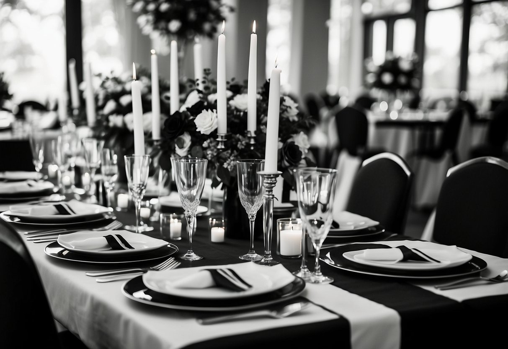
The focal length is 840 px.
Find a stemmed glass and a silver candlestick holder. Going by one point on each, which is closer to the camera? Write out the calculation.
Stemmed glass: pixel (316, 209), depth ≈ 152.1 cm
Silver candlestick holder: pixel (269, 215), depth ≈ 171.9 cm
Depths: 152.1 < 171.9
Closer: stemmed glass
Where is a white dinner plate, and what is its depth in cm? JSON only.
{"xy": [243, 269], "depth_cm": 153.8}
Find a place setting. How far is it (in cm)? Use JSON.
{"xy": [405, 260], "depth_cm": 162.6}
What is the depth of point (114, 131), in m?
2.64
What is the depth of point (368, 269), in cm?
161.3
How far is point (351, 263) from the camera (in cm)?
165.3
